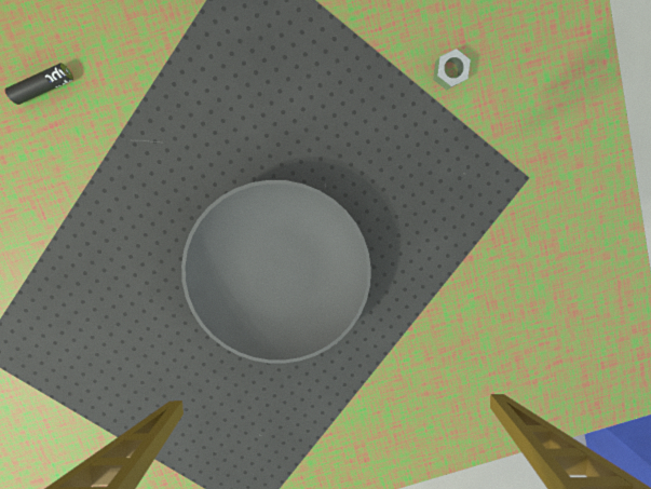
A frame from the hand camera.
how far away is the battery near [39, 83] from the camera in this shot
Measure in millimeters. 316 millimeters
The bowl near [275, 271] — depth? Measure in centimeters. 35.6 centimeters
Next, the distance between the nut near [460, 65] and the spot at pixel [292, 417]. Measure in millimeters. 361 millimeters
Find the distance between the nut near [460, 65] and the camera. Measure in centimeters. 32.9 centimeters
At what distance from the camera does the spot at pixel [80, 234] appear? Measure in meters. 0.350 meters
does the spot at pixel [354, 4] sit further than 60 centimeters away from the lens no
